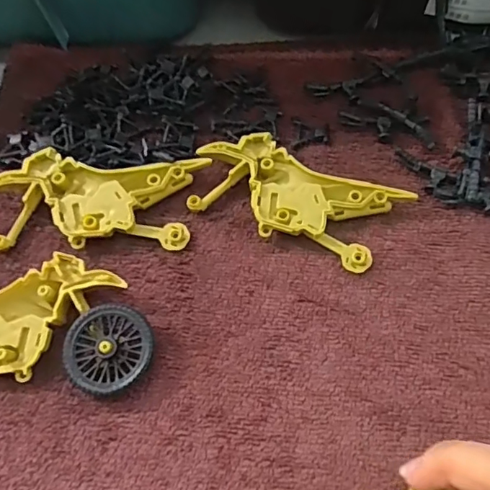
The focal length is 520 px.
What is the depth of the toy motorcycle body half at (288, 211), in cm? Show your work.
Opposite edges: (187, 205), (417, 196)
Physical size ~ 11.5 cm
Size in pixels = sqrt((417 - 187)**2 + (205 - 196)**2) = 230 px
Depth = focal length * physical size / size in pixels = 520 * 11.5 / 230 = 26.0 cm
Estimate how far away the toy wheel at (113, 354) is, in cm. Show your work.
Opposite edges: (109, 303), (109, 395)
Physical size ~ 4.0 cm
Size in pixels = 395 - 303 = 92 px
Depth = focal length * physical size / size in pixels = 520 * 4.0 / 92 = 22.6 cm
